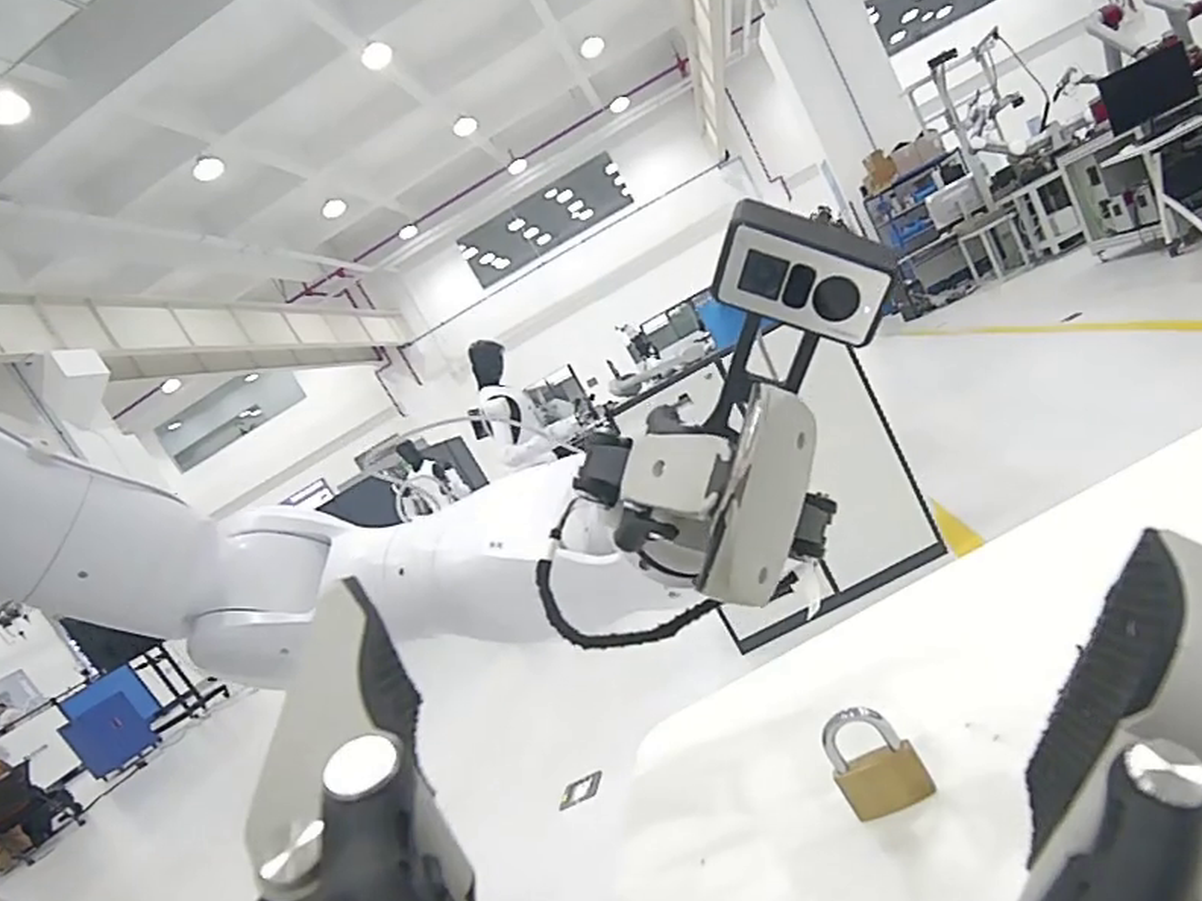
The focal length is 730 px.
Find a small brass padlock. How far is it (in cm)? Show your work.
Location: (882, 768)
Opposite edges: (834, 782), (907, 741)
Apparent size = sqrt((907 - 834)**2 + (782 - 741)**2) = 84 px
Actual size ~ 4.4 cm
Depth = focal length * actual size / apparent size = 730 * 4.4 / 84 = 38.2 cm
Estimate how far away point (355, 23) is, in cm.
400.1
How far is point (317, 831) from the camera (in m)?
0.080
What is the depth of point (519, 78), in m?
5.413
